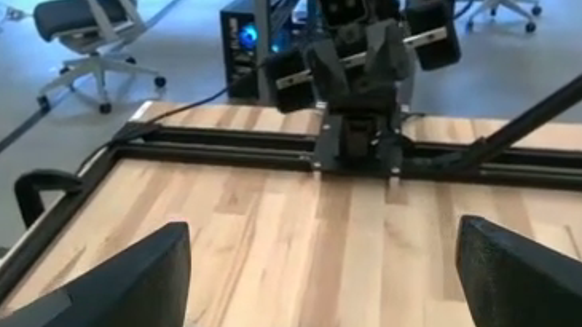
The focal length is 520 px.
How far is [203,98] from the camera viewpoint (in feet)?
9.649

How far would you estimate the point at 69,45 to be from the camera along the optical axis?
2.855m

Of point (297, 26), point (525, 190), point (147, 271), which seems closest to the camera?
point (147, 271)

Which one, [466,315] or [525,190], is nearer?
[466,315]

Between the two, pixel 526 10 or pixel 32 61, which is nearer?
pixel 32 61

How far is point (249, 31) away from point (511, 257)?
2.705 m

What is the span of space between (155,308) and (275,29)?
2.607 metres

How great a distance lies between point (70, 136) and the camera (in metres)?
2.670

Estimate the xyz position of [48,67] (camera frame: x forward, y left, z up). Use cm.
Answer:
(348.7, 167.5, 66.2)

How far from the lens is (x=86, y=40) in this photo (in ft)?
9.415

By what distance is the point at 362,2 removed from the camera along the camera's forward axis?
1.669 feet

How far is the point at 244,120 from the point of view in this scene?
884mm

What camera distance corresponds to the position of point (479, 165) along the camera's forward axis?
71.6 centimetres

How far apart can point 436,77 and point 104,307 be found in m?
3.246

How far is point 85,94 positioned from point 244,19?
1.140 meters

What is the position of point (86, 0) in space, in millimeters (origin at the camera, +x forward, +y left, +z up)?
(2804, 1135, 904)

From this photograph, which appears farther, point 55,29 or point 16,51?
point 16,51

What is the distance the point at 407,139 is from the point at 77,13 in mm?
2633

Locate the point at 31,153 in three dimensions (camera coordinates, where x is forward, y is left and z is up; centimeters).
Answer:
(253.6, 130.3, 4.9)

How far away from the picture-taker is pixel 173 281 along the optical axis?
9.3cm

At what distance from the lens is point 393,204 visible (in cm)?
68.8

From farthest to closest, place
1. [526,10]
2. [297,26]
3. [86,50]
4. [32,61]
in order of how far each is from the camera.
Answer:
[526,10] > [32,61] > [297,26] > [86,50]

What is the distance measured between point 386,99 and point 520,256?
1.981 ft
